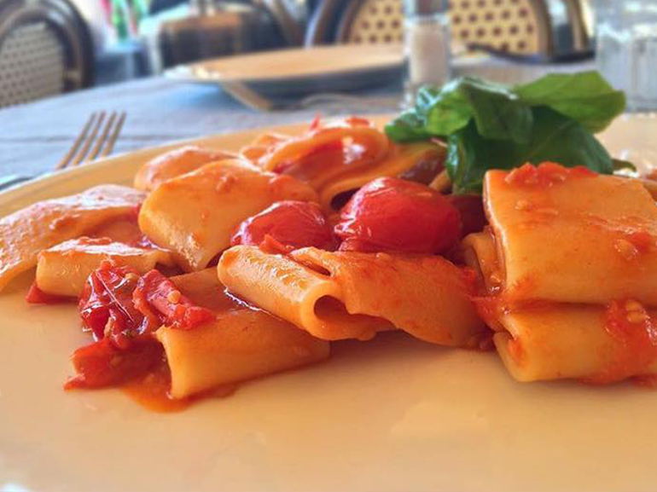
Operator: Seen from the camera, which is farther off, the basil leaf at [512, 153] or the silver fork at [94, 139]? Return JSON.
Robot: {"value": "silver fork"}
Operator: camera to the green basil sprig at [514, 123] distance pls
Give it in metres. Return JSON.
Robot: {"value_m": 0.353}
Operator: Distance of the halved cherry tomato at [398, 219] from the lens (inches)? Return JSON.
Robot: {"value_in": 12.3}
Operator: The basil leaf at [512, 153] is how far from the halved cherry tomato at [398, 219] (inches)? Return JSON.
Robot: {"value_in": 2.4}
